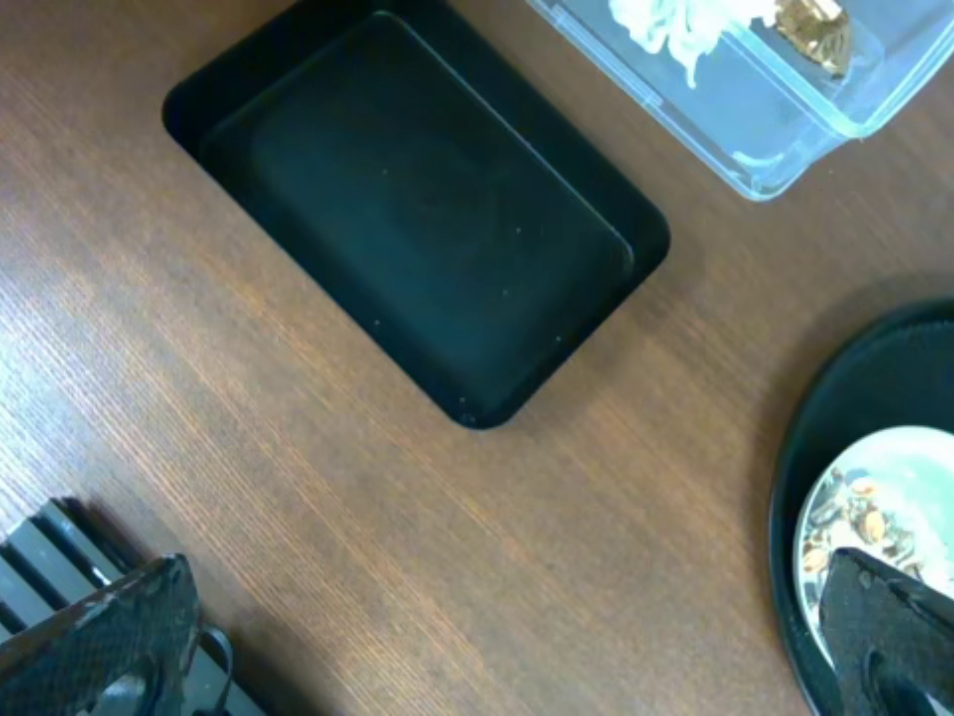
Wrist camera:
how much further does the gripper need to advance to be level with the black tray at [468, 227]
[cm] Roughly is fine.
~35 cm
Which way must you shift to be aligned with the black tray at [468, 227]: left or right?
left
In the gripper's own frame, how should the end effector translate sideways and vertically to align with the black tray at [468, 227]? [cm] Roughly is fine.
left: 3 cm, down: 4 cm
